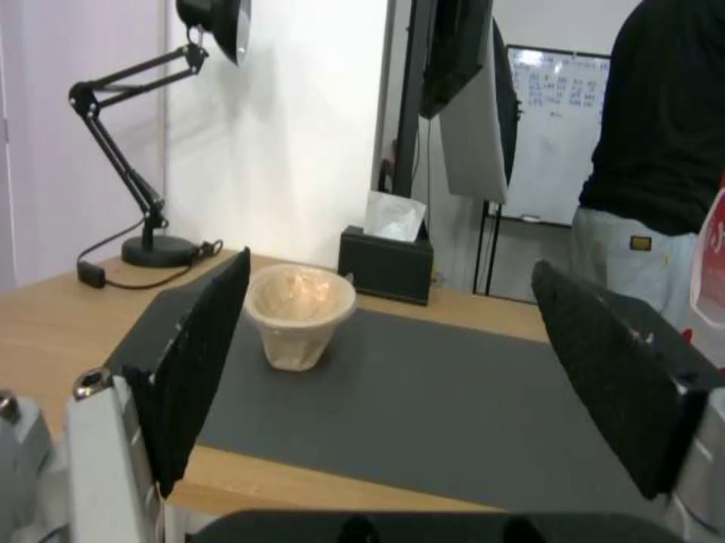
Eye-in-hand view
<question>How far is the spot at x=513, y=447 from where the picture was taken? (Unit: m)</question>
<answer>0.39</answer>
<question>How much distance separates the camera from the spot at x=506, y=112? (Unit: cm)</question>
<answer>181</answer>
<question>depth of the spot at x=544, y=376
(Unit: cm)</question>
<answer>55</answer>
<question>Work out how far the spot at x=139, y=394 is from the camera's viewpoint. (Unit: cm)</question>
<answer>8</answer>
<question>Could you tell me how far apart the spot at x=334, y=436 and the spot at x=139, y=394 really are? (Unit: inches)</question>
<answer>12</answer>
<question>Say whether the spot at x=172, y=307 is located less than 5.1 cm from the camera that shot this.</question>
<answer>No.</answer>
